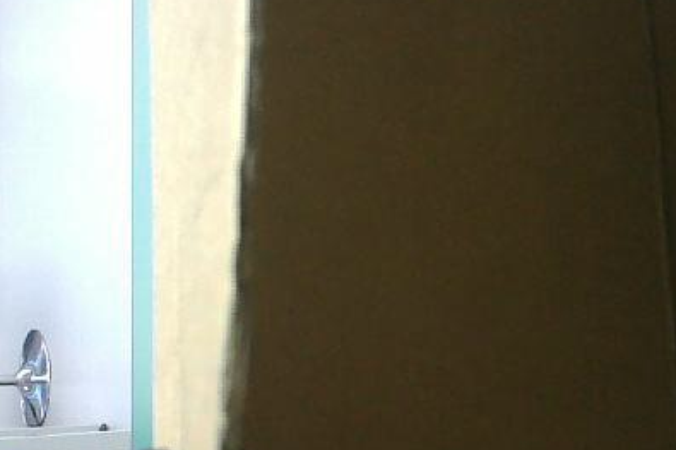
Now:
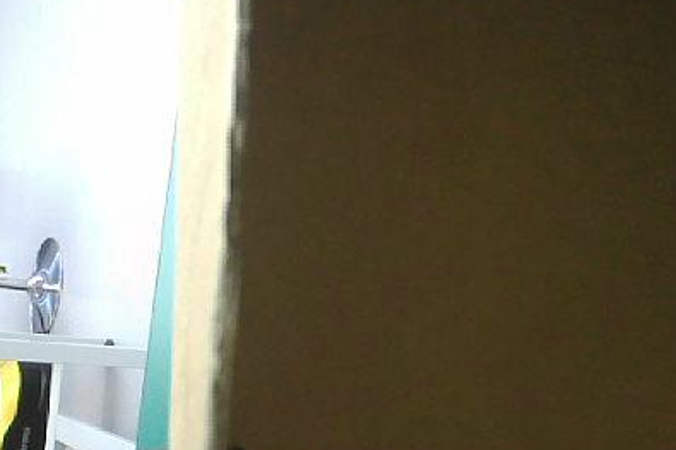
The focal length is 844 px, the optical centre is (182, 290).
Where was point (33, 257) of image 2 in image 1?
[19, 351]
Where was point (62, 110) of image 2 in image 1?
[32, 203]
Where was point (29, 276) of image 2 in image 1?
[17, 370]
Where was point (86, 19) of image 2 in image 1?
[45, 114]
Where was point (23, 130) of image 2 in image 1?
out of view
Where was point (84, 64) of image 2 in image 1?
[48, 157]
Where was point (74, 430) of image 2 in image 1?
out of view
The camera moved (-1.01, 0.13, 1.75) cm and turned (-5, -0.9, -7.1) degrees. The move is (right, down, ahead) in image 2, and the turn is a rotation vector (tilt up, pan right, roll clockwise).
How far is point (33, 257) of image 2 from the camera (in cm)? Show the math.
Same point in image 1: (19, 351)
Lens distortion: small
Without the rotation = (19, 351) rotated by (5, 0.9, 7.1) degrees = (31, 258)
Shift in x = 31 − 33 = -2 px, too small to triangulate
Depth ≈ 382.7 cm
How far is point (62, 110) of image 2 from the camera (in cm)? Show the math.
Same point in image 1: (32, 203)
Lens distortion: small
Without the rotation = (32, 203) rotated by (5, 0.9, 7.1) degrees = (60, 111)
Shift in x = 60 − 62 = -2 px, too small to triangulate
Depth ≈ 365.5 cm
